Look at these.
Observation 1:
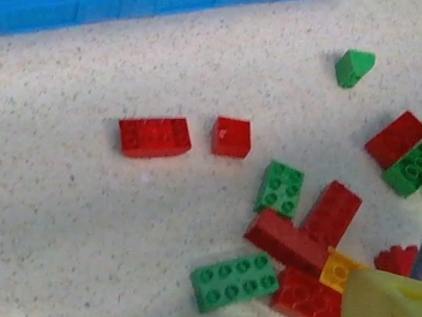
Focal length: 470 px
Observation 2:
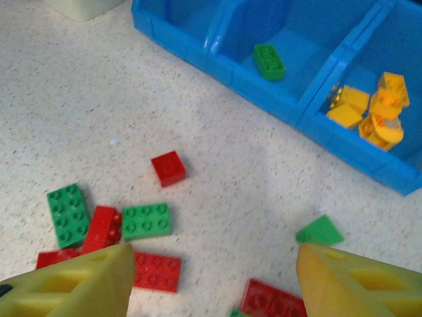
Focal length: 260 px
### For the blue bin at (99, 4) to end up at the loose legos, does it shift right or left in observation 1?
right

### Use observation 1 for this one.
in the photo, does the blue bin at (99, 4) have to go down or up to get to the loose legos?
down

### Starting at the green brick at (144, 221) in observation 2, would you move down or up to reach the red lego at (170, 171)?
up

